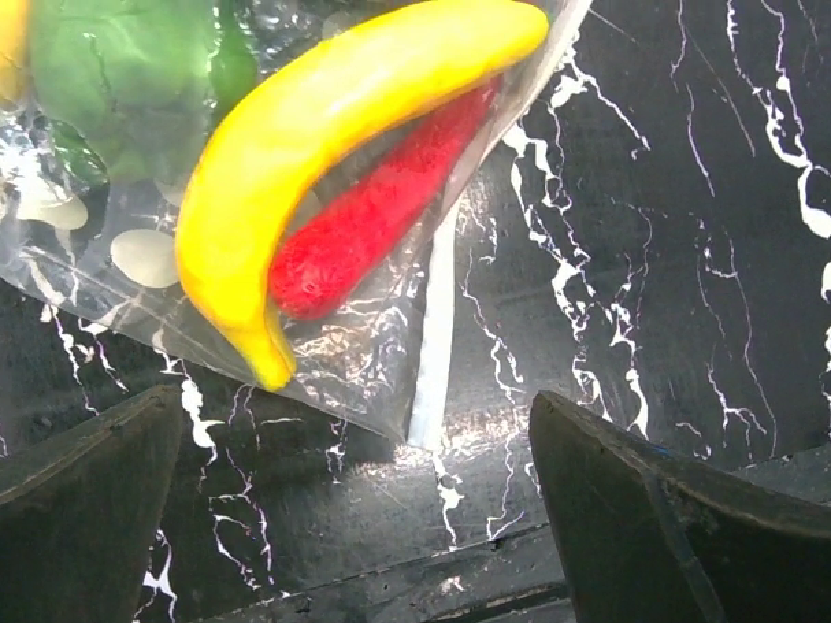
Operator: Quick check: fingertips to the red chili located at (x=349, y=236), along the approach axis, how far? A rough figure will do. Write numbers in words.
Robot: Seventy-nine millimetres.
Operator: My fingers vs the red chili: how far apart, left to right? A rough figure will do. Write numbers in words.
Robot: Left: two millimetres.
